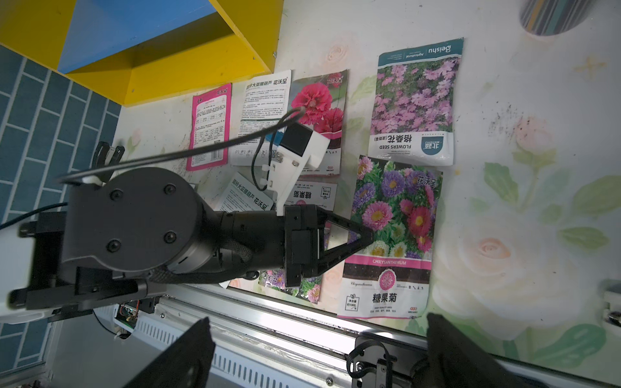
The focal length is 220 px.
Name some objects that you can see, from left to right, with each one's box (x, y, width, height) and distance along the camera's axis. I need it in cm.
1. yellow and blue shelf: [0, 0, 283, 106]; 62.6 cm
2. flower seed packet: [259, 223, 72, 81]; 33.1 cm
3. flower seed packet: [338, 156, 104, 163]; 26.7 cm
4. flower seed packet: [368, 38, 95, 128]; 30.8 cm

